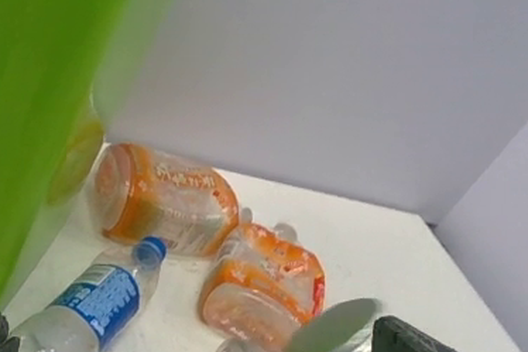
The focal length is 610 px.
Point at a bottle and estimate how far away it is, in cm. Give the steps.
Pixel: (65, 334)
Edge pixels: (54, 301), (107, 345)
Span in the image = √((107 − 54)² + (345 − 301)²) = 69 px
Physical span ≈ 5.3 cm
Depth = focal length × physical span ÷ span in the image = 610 × 5.3 ÷ 69 = 46.9 cm
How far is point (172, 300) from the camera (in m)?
0.61
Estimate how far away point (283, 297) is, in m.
0.58
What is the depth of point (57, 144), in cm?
36.6
